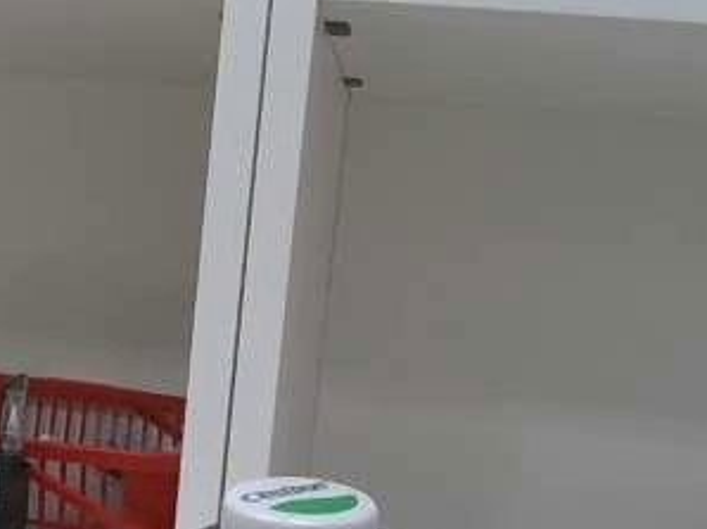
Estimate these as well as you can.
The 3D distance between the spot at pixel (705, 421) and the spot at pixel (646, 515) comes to 7.1 cm.
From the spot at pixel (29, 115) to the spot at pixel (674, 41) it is 41.6 cm.
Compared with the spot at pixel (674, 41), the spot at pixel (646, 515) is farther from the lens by 20.9 cm.
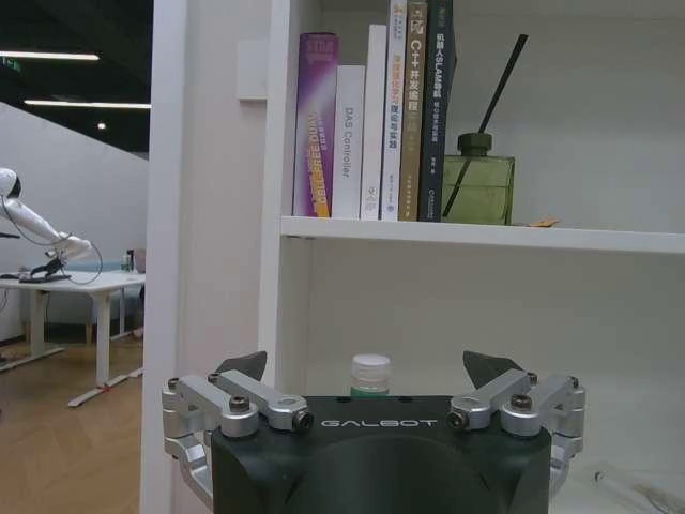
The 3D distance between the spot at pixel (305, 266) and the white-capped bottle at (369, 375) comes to 21.3 cm.
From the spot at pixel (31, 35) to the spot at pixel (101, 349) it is 463.7 cm.
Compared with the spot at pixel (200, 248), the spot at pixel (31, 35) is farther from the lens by 441.2 cm.
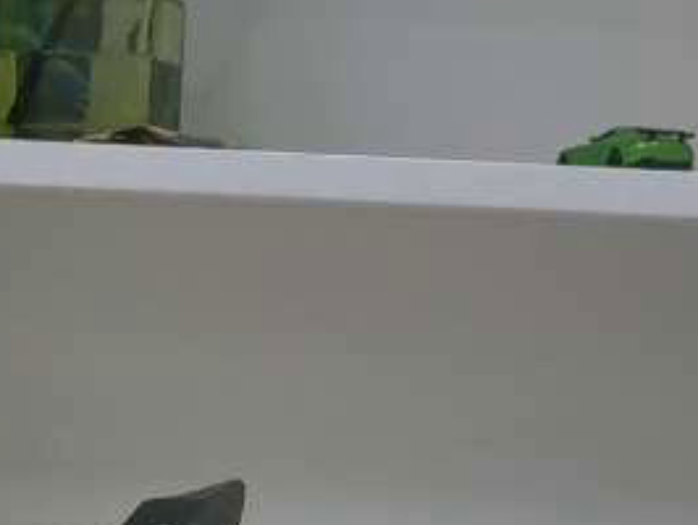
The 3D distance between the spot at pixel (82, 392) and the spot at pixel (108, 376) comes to 2.0 cm.
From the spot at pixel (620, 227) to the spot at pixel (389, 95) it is 16.5 cm.
